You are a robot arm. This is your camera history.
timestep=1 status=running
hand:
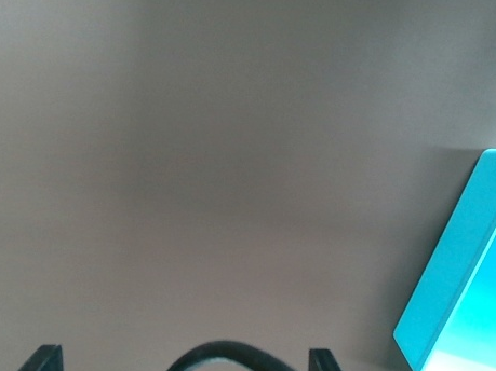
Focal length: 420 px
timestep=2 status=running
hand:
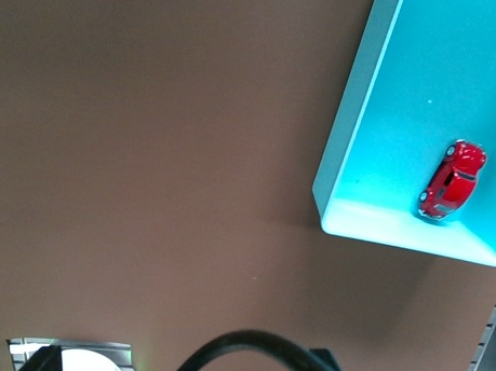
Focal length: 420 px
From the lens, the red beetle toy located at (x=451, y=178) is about 19 inches away.
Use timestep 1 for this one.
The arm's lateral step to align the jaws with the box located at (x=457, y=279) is 11 inches right.
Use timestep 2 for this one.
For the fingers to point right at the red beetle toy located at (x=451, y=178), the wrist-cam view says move up.
